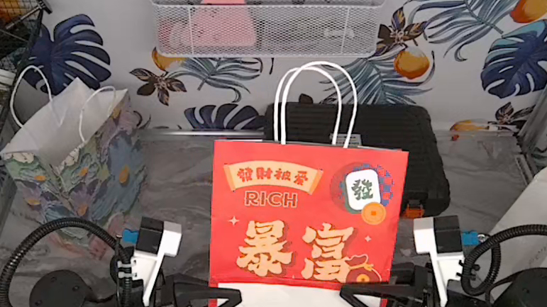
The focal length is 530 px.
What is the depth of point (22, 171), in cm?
87.4
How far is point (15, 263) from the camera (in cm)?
47.4
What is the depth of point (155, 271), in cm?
58.1
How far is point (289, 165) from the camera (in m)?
0.576
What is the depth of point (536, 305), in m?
0.496
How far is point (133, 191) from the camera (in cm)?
108.3
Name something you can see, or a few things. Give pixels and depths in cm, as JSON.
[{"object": "floral paper bag", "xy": [80, 146], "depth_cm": 85.7}]
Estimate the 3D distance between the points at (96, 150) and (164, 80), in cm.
32.8
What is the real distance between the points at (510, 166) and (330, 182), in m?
0.791
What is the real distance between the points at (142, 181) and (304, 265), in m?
0.580
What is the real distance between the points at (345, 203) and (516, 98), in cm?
82.6
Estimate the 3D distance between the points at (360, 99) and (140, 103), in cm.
50.2
